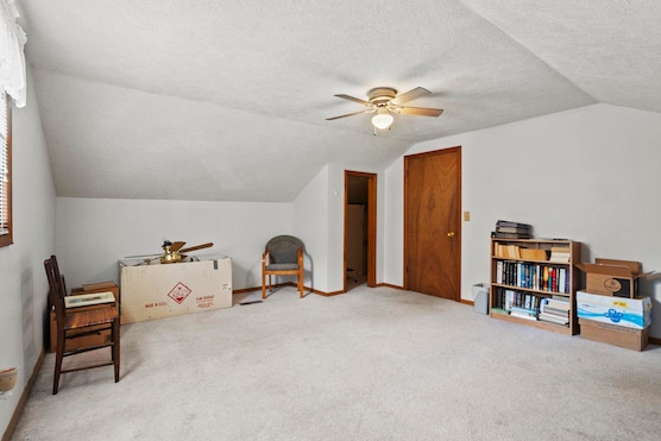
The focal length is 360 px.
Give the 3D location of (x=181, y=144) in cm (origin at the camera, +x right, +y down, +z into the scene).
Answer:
(-160, -81, 386)

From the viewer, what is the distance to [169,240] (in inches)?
182

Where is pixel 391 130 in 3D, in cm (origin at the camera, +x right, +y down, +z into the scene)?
(76, -112, 455)

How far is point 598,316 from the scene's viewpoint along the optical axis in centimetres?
336

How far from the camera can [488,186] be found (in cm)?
457

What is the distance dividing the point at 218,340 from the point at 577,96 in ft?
13.1

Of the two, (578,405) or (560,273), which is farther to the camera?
(560,273)

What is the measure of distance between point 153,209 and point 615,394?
489 cm

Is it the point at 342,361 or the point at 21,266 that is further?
the point at 342,361

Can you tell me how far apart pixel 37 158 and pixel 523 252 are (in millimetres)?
4664

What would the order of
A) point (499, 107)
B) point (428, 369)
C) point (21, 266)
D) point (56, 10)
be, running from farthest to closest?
point (499, 107) → point (428, 369) → point (21, 266) → point (56, 10)

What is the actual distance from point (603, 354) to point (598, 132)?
211cm

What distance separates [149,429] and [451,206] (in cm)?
423

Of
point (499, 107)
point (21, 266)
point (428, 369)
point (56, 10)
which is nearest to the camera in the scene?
point (56, 10)

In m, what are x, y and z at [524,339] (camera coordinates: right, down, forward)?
(1.82, 1.12, 3.42)

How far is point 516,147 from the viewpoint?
14.1 feet

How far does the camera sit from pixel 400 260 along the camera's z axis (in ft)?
18.4

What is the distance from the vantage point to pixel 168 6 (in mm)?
1872

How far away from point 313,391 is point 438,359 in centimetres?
112

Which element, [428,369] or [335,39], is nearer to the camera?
[335,39]

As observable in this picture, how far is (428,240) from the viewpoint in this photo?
206 inches

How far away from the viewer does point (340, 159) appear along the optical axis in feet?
16.9

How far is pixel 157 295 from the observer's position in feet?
13.1
